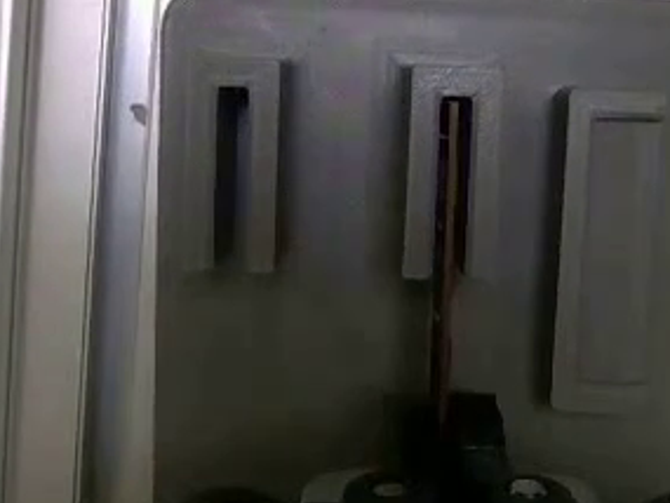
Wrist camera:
i need the depth for the grey holder at (x=318, y=346)
The grey holder at (x=318, y=346) is at a depth of 17.5 centimeters.
i need the depth for the point at (x=102, y=400)
The point at (x=102, y=400) is at a depth of 18.7 centimeters.
i need the depth for the point at (x=450, y=210)
The point at (x=450, y=210) is at a depth of 16.3 centimeters.
i need the depth for the point at (x=612, y=62)
The point at (x=612, y=62) is at a depth of 16.5 centimeters.
